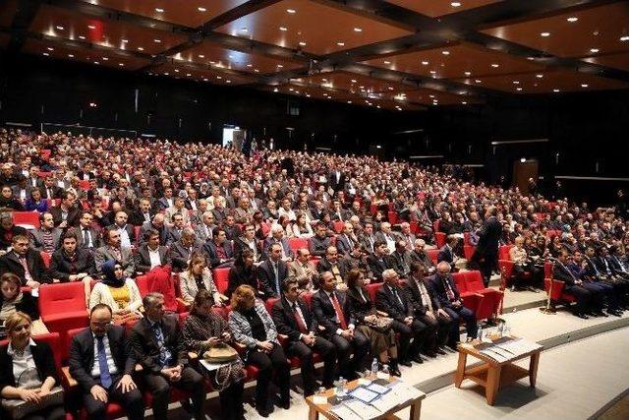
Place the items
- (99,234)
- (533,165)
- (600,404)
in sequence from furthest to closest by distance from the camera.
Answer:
(533,165), (99,234), (600,404)

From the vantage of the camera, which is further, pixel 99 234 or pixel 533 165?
pixel 533 165

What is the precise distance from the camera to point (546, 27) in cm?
902

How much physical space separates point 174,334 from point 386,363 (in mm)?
2358

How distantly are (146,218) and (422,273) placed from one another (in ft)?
16.1

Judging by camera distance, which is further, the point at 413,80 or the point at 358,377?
the point at 413,80

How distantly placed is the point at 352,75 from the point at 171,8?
6853mm

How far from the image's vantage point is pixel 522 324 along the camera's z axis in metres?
7.14

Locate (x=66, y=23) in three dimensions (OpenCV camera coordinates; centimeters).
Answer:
(-660, -496, 1239)

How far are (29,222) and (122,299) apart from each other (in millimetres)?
3592

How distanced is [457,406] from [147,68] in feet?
59.1

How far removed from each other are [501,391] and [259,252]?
366cm

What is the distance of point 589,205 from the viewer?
54.9ft

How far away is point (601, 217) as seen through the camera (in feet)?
43.9

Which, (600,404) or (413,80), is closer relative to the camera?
(600,404)

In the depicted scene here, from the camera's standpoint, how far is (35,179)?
9328 mm

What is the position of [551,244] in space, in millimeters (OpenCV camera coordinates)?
(4821, 699, 9469)

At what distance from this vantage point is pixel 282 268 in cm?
591

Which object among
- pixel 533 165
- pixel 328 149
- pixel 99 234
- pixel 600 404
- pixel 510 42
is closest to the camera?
pixel 600 404

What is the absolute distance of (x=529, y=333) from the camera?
22.0 feet

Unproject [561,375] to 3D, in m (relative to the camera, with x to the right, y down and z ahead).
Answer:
(2.88, 1.92, 5.43)

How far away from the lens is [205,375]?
3.84 meters

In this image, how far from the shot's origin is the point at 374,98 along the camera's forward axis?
2150cm
